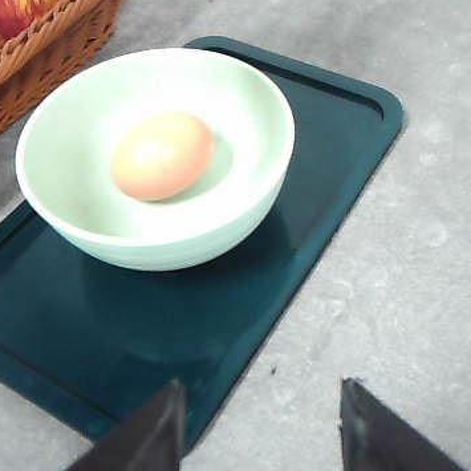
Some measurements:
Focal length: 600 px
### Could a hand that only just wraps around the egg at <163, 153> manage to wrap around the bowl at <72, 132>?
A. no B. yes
A

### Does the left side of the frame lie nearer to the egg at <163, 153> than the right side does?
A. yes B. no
A

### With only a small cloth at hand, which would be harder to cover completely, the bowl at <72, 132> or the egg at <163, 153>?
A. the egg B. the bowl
B

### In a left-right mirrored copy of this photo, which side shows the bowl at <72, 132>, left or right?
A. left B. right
B

